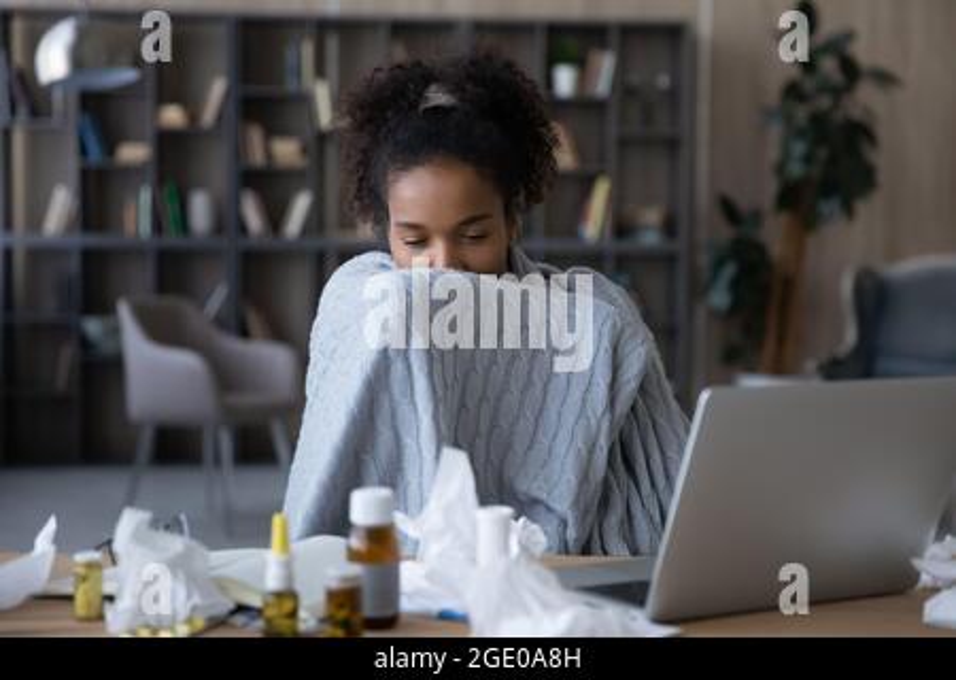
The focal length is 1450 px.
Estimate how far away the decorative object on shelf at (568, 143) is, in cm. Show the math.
Opposite edges: (561, 122), (565, 171)
Real size: about 23.5 cm
Size in pixels = sqrt((565 - 561)^2 + (171 - 122)^2) = 49 px
Distance from the camera = focal length * real size / size in pixels = 1450 * 23.5 / 49 = 695.4 cm
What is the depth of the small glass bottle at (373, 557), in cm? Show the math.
Opposite edges: (373, 486), (373, 628)
Real size: about 12.1 cm
Size in pixels = 628 - 486 = 142 px
Distance from the camera = focal length * real size / size in pixels = 1450 * 12.1 / 142 = 123.6 cm
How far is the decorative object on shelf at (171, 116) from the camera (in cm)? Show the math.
Opposite edges: (156, 116), (189, 116)
Real size: about 15.6 cm
Size in pixels = 189 - 156 = 33 px
Distance from the camera = focal length * real size / size in pixels = 1450 * 15.6 / 33 = 685.5 cm
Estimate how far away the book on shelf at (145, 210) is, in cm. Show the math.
Opposite edges: (145, 183), (145, 238)
Real size: about 25.8 cm
Size in pixels = 238 - 183 = 55 px
Distance from the camera = focal length * real size / size in pixels = 1450 * 25.8 / 55 = 680.2 cm
